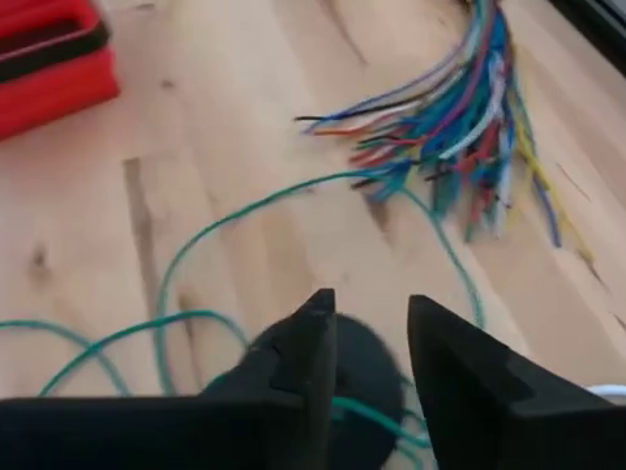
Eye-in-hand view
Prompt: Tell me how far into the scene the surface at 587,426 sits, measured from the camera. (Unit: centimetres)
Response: ~4.1 centimetres

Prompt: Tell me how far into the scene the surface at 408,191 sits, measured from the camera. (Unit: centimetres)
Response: ~25.2 centimetres

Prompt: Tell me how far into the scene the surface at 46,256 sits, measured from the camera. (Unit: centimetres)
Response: ~23.6 centimetres

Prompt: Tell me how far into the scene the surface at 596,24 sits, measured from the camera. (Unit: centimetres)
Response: ~31.3 centimetres

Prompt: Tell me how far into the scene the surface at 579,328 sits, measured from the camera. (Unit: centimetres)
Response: ~21.0 centimetres

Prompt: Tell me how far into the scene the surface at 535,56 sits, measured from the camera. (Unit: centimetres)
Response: ~31.3 centimetres

